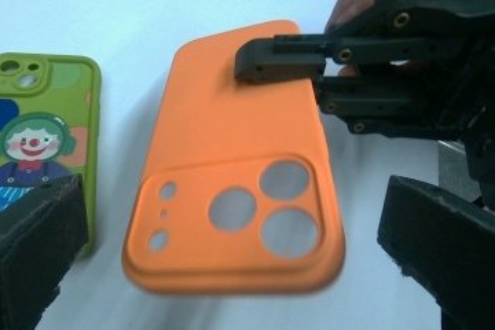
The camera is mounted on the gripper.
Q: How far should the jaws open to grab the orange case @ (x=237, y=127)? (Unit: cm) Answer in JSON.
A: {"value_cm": 7}
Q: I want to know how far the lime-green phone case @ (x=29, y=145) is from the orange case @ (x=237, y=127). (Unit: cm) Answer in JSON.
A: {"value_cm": 13}
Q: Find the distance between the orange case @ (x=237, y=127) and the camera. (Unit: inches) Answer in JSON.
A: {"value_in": 5}
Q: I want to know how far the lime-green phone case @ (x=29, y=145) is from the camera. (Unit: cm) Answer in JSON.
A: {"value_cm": 18}
